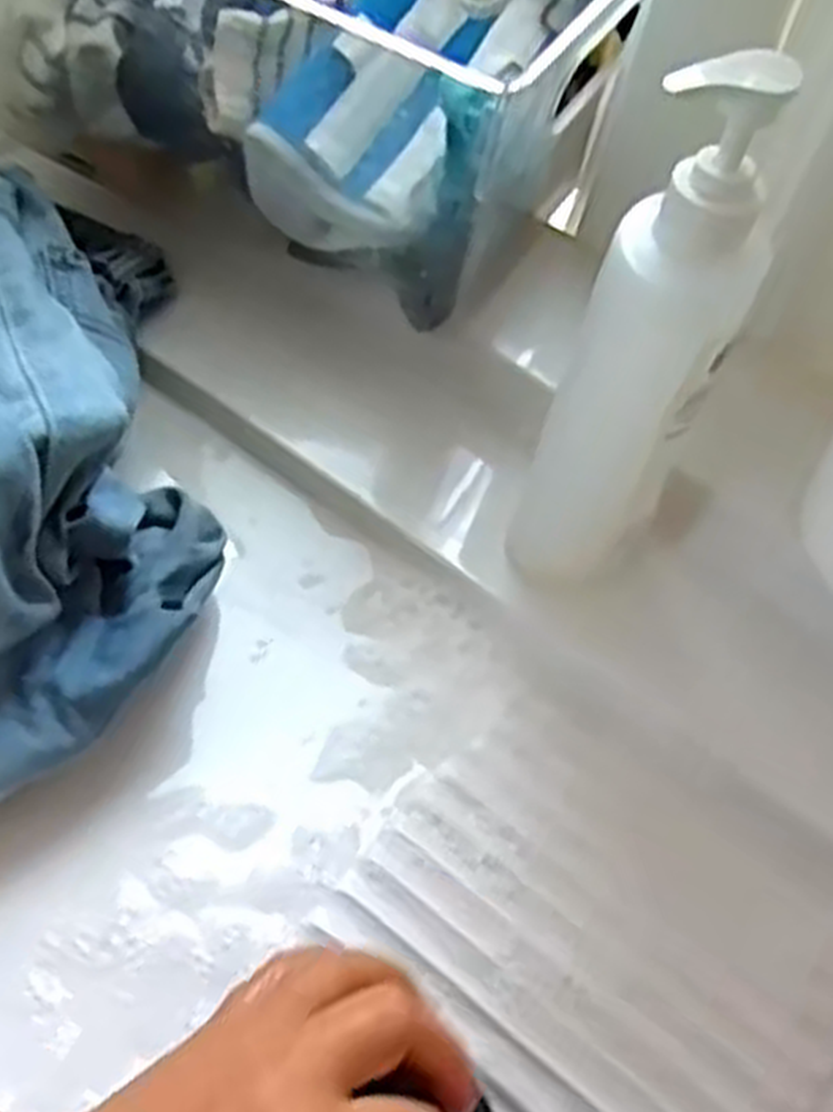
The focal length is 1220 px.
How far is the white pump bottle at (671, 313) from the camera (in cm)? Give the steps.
Edges: (758, 48), (574, 581)
True span ≈ 21.6 cm
Apparent span = √((758 − 574)² + (581 − 48)²) = 564 px
Depth = focal length × true span / apparent span = 1220 × 21.6 / 564 = 46.7 cm
